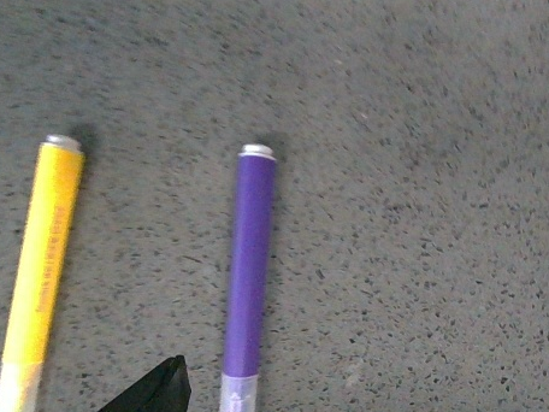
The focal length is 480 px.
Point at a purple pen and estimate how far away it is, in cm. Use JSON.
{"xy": [255, 159], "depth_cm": 20.3}
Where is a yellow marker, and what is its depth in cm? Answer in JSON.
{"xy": [60, 157], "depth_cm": 20.0}
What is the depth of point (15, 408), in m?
0.207
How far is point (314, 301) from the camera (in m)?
0.214
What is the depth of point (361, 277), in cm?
21.4
